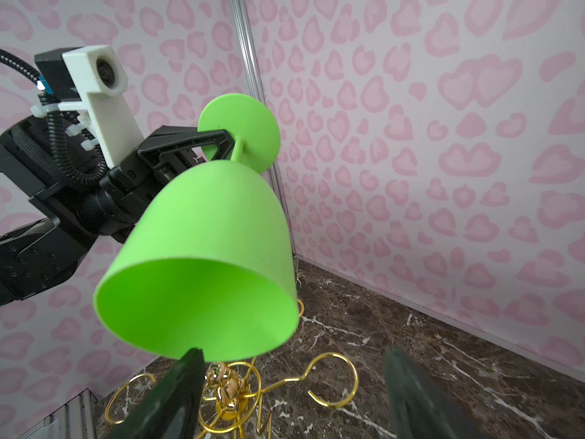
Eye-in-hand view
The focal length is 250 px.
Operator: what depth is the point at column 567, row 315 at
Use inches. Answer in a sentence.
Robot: From the lens, the point at column 567, row 315 is about 18.0 in away.
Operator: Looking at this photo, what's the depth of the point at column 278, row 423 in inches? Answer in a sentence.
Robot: Seen from the camera, the point at column 278, row 423 lies at a depth of 19.2 in.
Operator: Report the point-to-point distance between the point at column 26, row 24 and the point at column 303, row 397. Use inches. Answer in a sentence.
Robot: Taking depth into account, the point at column 26, row 24 and the point at column 303, row 397 are 35.5 in apart.
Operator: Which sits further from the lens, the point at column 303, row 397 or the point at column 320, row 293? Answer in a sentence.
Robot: Given the point at column 320, row 293 and the point at column 303, row 397, the farther one from the lens is the point at column 320, row 293.
